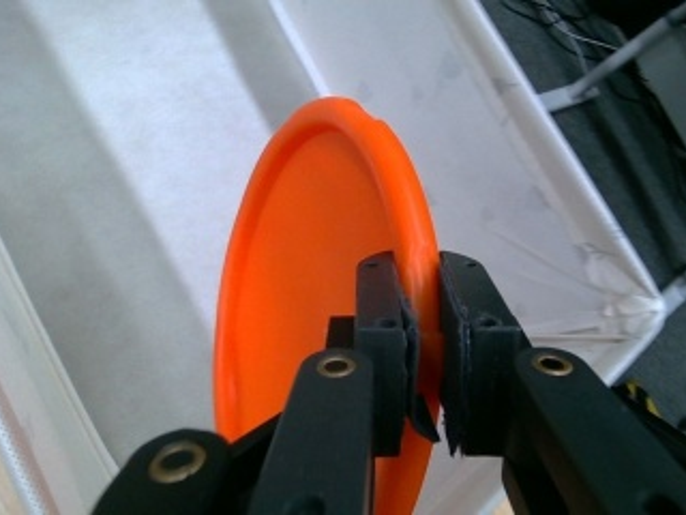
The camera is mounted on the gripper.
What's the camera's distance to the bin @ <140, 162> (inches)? 13.9 inches
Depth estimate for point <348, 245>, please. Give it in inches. 7.1 inches
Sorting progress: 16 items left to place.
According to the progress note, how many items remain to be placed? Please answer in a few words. 16 items
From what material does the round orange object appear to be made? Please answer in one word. Plastic
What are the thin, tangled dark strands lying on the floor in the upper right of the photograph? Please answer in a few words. Electrical cables
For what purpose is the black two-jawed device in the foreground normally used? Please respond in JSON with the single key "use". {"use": "grasping and holding objects"}
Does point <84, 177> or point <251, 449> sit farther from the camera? point <84, 177>
